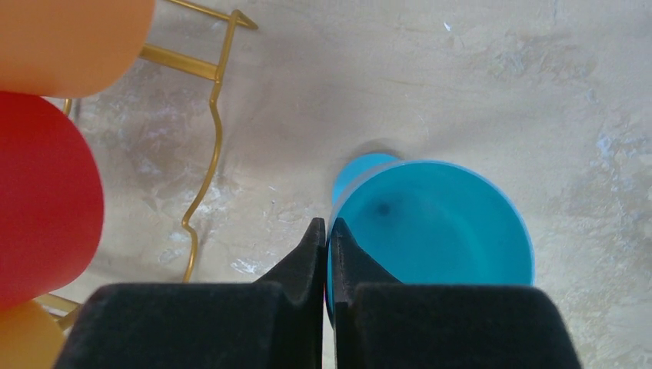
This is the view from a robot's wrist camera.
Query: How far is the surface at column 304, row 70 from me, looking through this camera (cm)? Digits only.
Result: 29.2
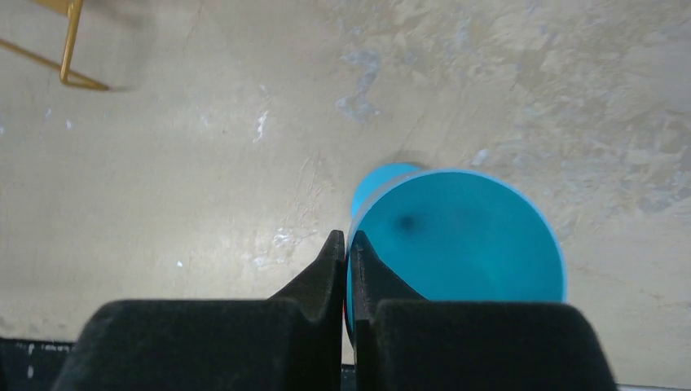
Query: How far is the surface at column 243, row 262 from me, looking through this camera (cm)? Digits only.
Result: 33.7
